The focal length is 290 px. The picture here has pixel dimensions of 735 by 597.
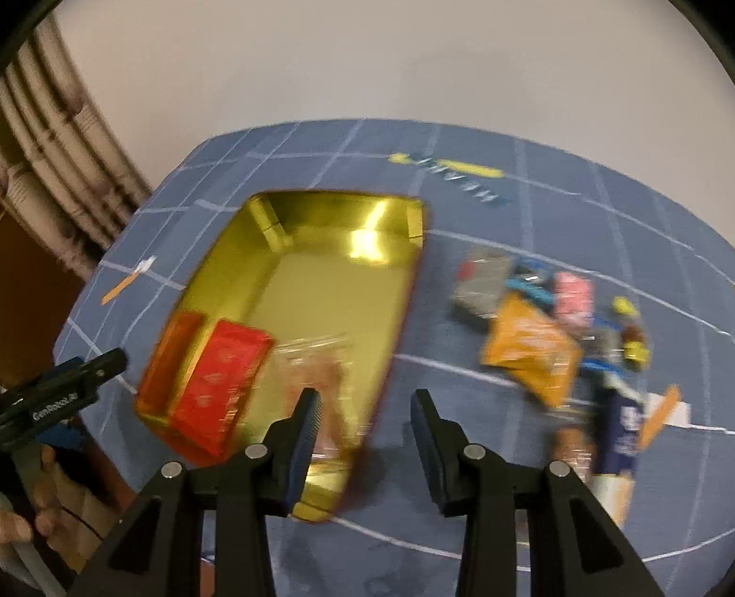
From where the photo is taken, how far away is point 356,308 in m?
0.232

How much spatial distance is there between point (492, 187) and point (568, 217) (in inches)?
3.69

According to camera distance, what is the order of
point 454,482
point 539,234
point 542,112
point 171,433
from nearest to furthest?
point 454,482
point 171,433
point 539,234
point 542,112

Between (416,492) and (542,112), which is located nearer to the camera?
(416,492)

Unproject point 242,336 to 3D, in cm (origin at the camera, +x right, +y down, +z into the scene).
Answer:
(-10.1, 3.0, 22.1)

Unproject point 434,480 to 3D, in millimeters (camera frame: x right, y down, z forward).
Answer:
(20, 52, 71)

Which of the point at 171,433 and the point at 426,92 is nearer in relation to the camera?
the point at 171,433

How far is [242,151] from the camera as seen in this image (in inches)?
17.33

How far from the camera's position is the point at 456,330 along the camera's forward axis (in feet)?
0.690

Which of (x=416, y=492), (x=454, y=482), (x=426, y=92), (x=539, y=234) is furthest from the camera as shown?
(x=426, y=92)

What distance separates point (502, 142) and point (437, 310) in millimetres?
303

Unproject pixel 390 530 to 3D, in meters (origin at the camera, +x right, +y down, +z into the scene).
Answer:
(0.015, 0.146, 0.141)

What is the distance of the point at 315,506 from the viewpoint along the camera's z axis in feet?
0.493

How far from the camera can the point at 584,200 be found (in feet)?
0.885

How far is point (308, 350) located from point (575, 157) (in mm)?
451

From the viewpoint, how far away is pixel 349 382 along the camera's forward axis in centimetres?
20.1

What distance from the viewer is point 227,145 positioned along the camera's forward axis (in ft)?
1.572

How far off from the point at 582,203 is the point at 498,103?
18.9cm

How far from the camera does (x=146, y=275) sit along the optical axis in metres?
0.290

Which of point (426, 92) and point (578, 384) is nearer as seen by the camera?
point (578, 384)

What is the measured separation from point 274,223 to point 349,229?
0.088 meters

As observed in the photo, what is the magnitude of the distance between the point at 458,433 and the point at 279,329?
0.182 metres

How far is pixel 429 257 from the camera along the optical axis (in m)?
0.251
